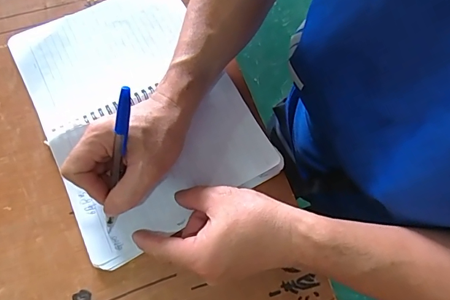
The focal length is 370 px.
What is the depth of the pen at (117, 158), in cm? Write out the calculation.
Opposite edges: (126, 86), (111, 228)
True span across the view ≈ 12.5 cm
Span in the image = √((126 - 111)² + (228 - 86)²) = 143 px
Depth = focal length × true span / span in the image = 370 × 12.5 / 143 = 32.3 cm
